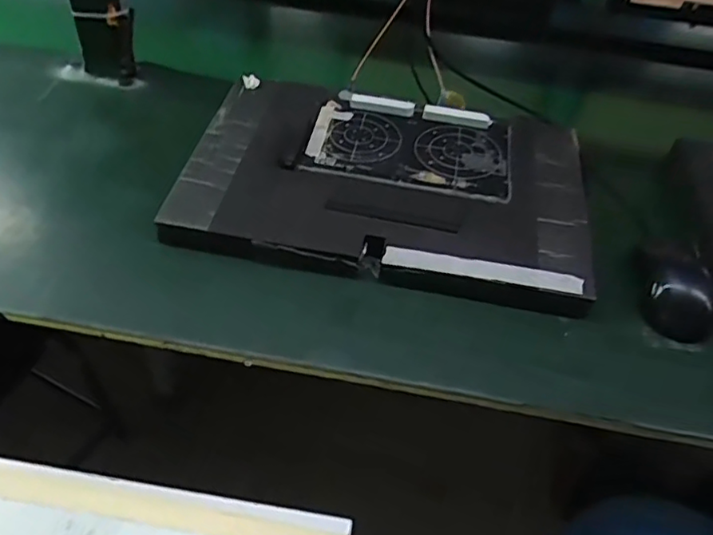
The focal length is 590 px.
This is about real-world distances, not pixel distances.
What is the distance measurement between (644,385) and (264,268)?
33.0 cm

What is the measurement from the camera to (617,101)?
892mm

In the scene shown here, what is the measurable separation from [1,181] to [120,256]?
0.181 meters

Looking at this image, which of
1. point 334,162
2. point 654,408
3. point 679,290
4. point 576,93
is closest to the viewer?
point 654,408

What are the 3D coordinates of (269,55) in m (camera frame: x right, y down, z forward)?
(-0.159, -0.388, 1.080)

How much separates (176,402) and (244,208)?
65.1 cm

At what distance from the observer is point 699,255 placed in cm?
54.4

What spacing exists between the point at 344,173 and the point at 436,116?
140 millimetres

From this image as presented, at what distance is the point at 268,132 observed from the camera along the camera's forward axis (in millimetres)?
591

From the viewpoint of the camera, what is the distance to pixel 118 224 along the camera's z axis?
56.1 centimetres

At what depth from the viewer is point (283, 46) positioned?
1.066 meters

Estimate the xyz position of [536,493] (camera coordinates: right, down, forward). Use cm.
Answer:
(32.0, 40.3, 105.1)

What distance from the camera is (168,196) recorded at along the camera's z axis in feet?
1.782

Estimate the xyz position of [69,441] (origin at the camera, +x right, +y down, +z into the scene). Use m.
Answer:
(-0.562, 0.340, 1.154)

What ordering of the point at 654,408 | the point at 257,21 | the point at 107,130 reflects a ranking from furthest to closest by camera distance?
the point at 257,21, the point at 107,130, the point at 654,408

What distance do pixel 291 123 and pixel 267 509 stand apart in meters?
0.367

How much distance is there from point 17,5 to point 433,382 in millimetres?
1250

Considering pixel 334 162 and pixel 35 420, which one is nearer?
pixel 334 162

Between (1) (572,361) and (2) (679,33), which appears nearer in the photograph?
(1) (572,361)

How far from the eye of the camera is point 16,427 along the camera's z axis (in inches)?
43.51

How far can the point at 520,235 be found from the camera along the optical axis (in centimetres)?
54.7

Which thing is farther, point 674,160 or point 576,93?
point 576,93

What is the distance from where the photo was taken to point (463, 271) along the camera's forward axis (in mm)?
510
